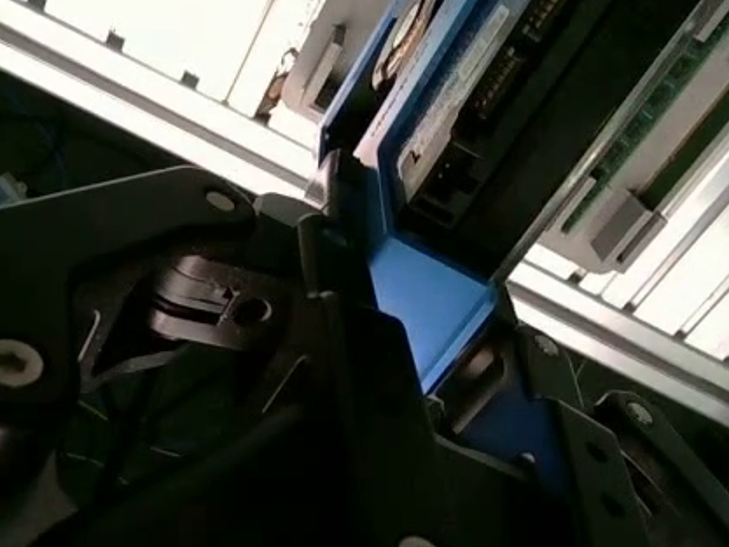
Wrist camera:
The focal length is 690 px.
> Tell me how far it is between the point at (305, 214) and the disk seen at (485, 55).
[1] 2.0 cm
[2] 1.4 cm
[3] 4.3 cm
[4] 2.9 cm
3
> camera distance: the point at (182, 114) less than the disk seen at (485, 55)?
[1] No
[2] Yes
1
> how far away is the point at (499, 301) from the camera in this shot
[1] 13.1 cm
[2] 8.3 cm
1
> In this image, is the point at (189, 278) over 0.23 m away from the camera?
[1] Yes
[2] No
2
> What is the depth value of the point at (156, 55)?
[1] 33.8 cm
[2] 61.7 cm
1
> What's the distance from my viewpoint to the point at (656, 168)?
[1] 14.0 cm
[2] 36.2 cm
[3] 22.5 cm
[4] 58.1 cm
2
